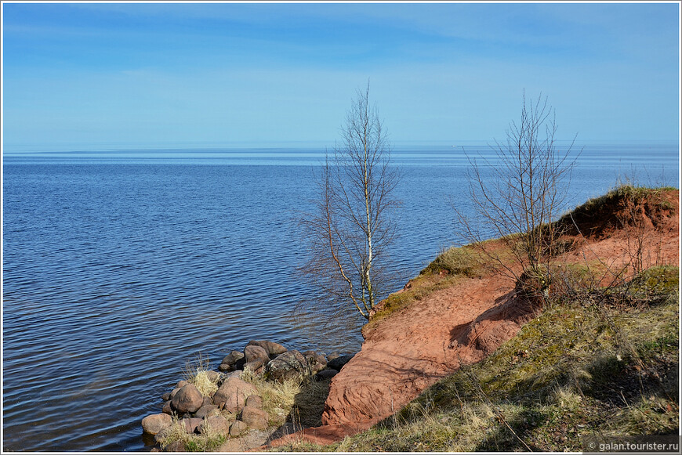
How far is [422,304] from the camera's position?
17.5 m

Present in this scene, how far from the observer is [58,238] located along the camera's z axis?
3731cm

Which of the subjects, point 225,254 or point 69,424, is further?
point 225,254

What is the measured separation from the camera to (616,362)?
8016mm

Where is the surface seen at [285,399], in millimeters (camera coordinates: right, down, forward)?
(-1651, 5129, 14516)

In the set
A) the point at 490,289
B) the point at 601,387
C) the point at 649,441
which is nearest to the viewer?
the point at 649,441

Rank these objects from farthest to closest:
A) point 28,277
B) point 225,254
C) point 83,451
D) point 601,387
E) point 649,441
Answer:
point 225,254, point 28,277, point 83,451, point 601,387, point 649,441

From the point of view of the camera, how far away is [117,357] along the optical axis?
17.6 m

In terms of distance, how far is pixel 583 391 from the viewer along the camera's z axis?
777 cm

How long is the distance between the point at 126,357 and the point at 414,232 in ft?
78.0

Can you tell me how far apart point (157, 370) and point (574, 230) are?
17.4 m

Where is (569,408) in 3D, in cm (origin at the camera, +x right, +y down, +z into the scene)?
(348, 276, 740)

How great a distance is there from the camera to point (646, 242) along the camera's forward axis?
49.3 ft

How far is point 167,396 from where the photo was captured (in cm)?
1479

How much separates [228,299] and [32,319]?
26.8ft

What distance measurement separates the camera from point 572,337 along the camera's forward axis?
32.9 ft

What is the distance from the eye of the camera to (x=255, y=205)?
57.1m

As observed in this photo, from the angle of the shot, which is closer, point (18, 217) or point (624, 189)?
point (624, 189)

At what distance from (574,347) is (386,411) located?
14.9 ft

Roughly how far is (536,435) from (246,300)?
1802 centimetres

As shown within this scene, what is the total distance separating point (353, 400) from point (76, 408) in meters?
8.49

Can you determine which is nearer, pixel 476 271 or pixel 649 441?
pixel 649 441

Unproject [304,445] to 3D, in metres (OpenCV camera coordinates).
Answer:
(-0.67, 4.03, 8.96)
